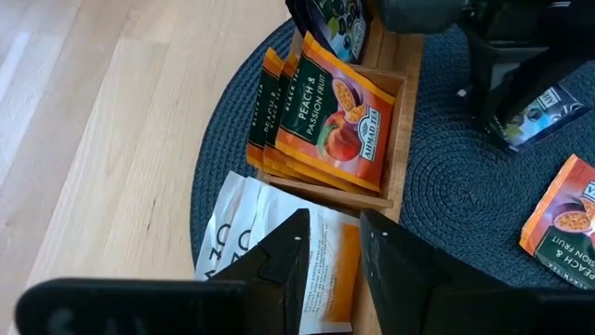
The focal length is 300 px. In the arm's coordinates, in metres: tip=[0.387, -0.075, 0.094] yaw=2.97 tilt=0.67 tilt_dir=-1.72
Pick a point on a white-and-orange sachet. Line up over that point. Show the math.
White-and-orange sachet: at (321, 279)
Spot straight below the gripper: (321, 238)
Gap right in the picture ≈ 0.000 m
Gap up in the picture ≈ -0.021 m
Picture right, in the arm's axes = (cos(yaw), sin(yaw)) = (cos(2.97), sin(2.97)) = (-0.985, 0.171)
Picture up, in the arm's axes = (-sin(yaw), cos(yaw)) = (-0.171, -0.985)
Move = gap right * picture right + gap up * picture up = 0.000 * (-0.985, 0.171) + (-0.021) * (-0.171, -0.985) = (0.004, 0.021) m
New position = tip + move = (0.387, -0.075) + (0.004, 0.021) = (0.391, -0.054) m
Distance to move = sqrt(0.004^2 + 0.021^2) = 0.021 m
Already lined up (within 0.02 m)? 0.021 >= 0.02, so no
